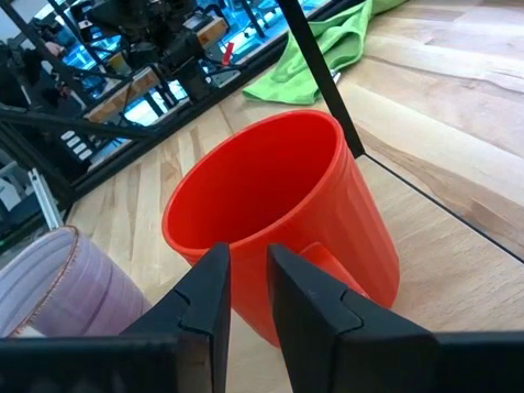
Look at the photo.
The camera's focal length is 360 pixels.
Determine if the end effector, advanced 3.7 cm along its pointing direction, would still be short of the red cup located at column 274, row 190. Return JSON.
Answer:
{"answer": true}
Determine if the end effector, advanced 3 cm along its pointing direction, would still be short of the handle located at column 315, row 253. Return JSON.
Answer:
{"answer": false}
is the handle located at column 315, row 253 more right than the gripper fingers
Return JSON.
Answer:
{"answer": true}
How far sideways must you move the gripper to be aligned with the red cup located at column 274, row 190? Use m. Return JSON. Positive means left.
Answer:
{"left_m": -0.018}
